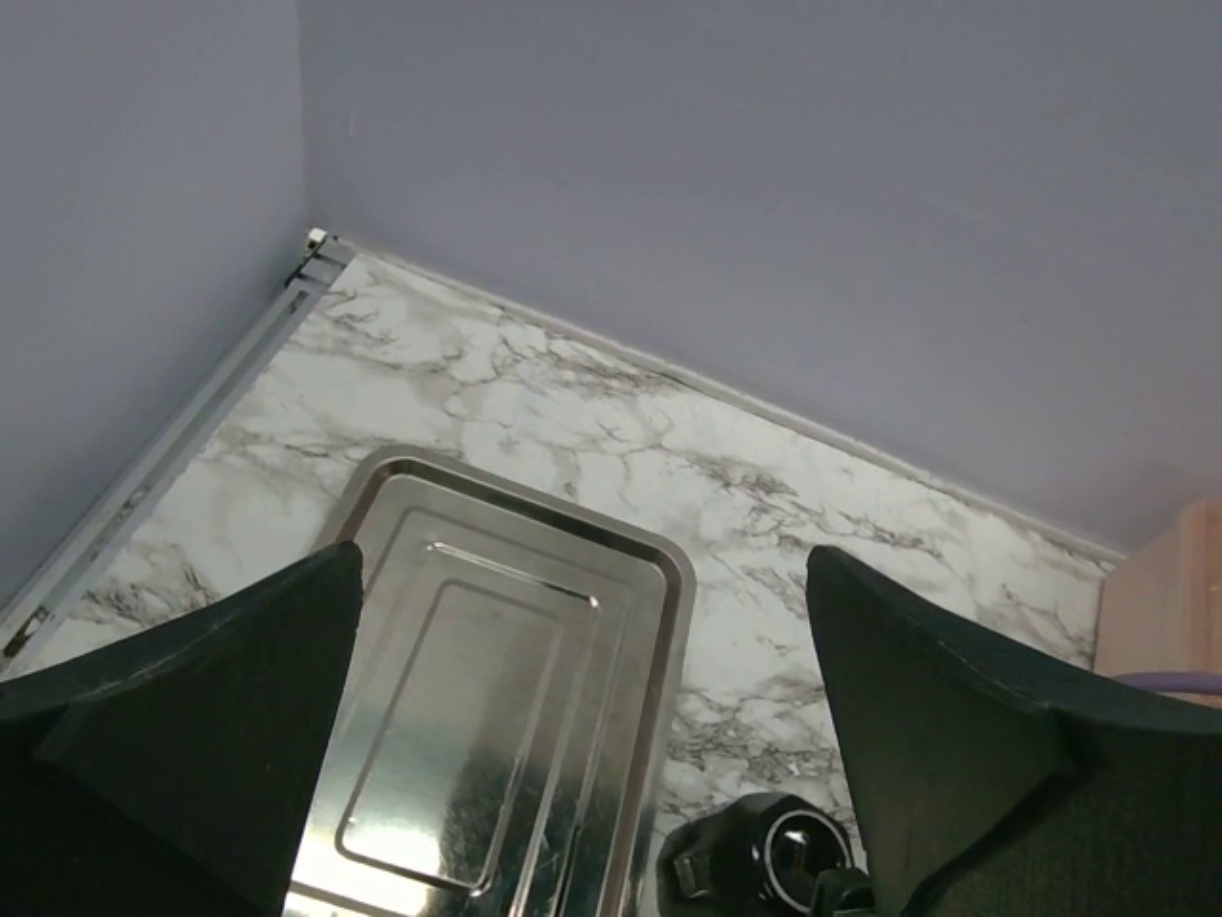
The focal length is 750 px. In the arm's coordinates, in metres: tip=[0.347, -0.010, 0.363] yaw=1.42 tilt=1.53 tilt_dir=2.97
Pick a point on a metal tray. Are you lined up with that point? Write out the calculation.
Metal tray: pixel (499, 749)
Going straight down, the gripper lands at: (414, 864)
Offset right in the image ≈ 0.041 m
Offset up in the image ≈ 0.066 m
Image right, in the arm's axes = (cos(yaw), sin(yaw)) = (cos(1.42), sin(1.42)) = (0.150, 0.989)
Image up, in the arm's axes = (-sin(yaw), cos(yaw)) = (-0.989, 0.150)
Move = offset right × image right + offset up × image up = 0.041 × (0.150, 0.989) + 0.066 × (-0.989, 0.150) = (-0.059, 0.050) m
New position = tip + move = (0.347, -0.010) + (-0.059, 0.050) = (0.288, 0.040) m
Length of the move = √((-0.059)² + 0.050²) = 0.077 m
Lined up (within 0.02 m)? 0.077 ≥ 0.02, so no
